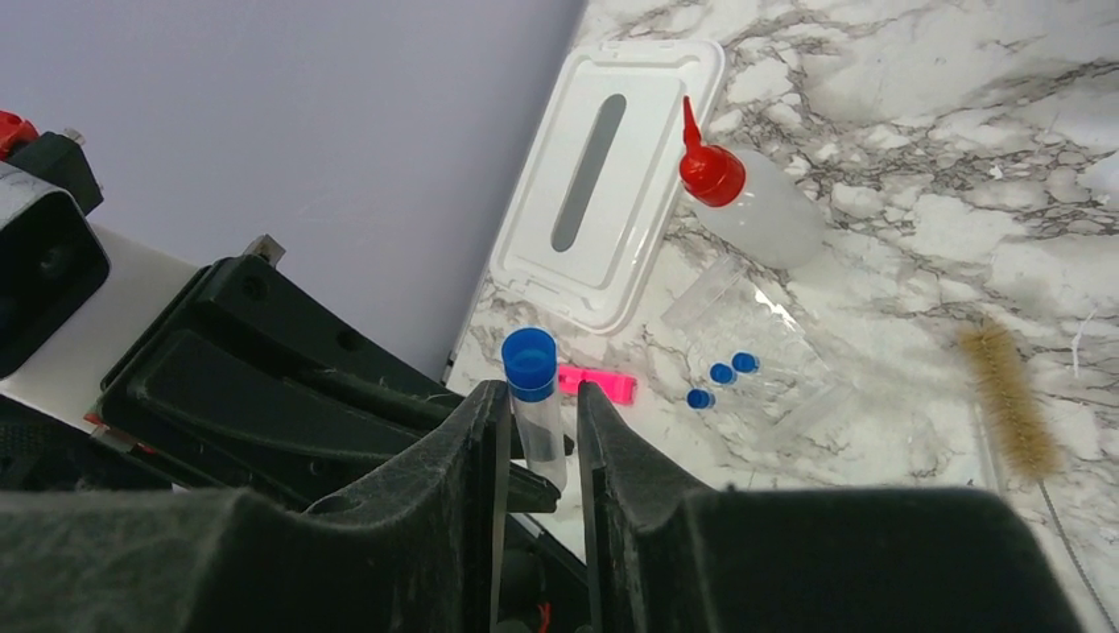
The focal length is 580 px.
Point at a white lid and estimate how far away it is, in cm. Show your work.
Pixel: (595, 191)
Edges: (551, 310), (655, 40)
Apparent size = √((655 − 551)² + (310 − 40)²) = 289 px
Actual size ≈ 28.8 cm
Distance = focal length × actual size / apparent size = 580 × 28.8 / 289 = 57.8 cm
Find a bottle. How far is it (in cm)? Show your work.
Pixel: (751, 207)
Edges: (709, 230), (765, 157)
Apparent size = √((765 − 709)² + (230 − 157)²) = 92 px
Actual size ≈ 5.7 cm
Distance = focal length × actual size / apparent size = 580 × 5.7 / 92 = 35.9 cm
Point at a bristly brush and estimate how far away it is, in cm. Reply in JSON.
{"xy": [1012, 412], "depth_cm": 31.9}
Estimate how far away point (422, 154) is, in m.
0.651
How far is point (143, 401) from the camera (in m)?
0.150
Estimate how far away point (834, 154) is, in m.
0.433
